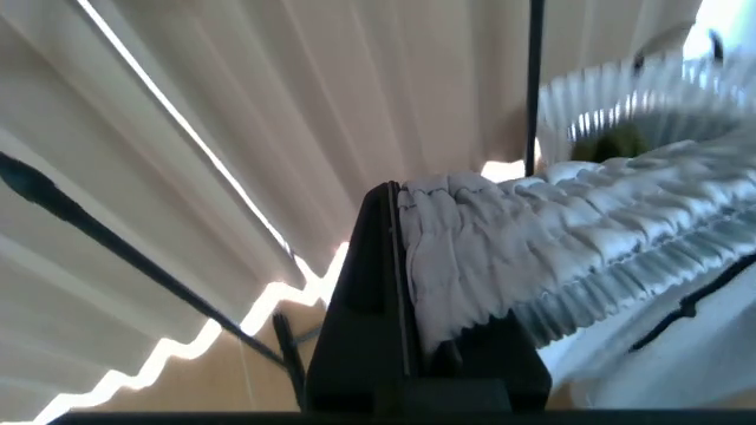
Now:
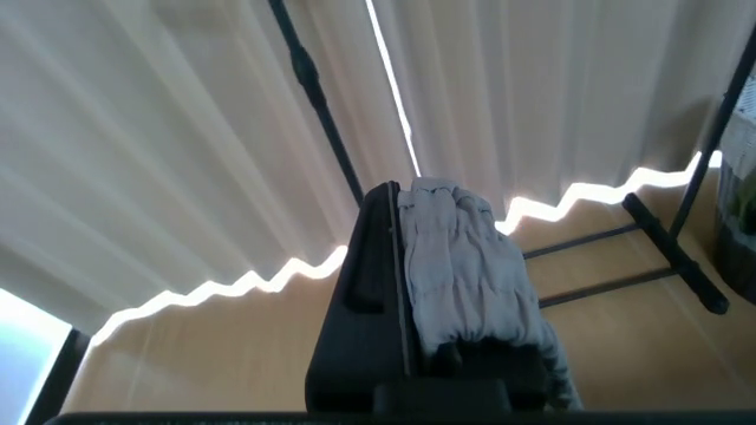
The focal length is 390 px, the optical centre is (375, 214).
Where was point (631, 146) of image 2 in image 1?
[473, 152]
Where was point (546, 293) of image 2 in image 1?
hidden
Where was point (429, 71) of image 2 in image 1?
[242, 123]
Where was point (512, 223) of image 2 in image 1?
hidden
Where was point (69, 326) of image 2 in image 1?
out of view
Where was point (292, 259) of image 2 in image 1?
[161, 341]
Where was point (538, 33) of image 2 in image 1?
[346, 66]
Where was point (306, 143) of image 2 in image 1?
[121, 226]
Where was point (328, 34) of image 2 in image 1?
[103, 106]
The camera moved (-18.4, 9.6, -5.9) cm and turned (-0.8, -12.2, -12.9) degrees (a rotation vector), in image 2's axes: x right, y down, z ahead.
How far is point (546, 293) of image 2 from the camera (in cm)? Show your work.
Same point in image 1: hidden, so can't triangulate
Depth ≈ 114.2 cm
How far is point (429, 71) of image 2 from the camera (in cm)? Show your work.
Same point in image 1: (242, 123)
Lens distortion: small
Corrected for the turn = (242, 123) rotated by (0.8, 12.2, 12.9) degrees = (352, 104)
Shift in x = 352 − 429 = -77 px
Pixels from centre = 352 − 375 = -23 px
Depth = (focal length × move right − pixels from centre × move ahead) / shift = (390 × (-18.4) − (-23) × (-5.9)) / (-77) = (-7176 − 135.7) / (-77) = -7311.7 / (-77) = 95.0 cm
